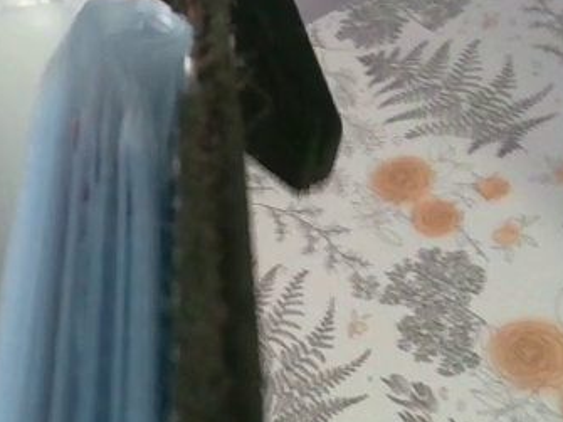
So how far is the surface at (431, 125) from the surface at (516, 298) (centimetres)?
The distance is about 15.0 cm.
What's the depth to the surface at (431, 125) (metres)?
Estimated at 0.545 m.
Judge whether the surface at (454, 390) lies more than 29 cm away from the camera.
Yes
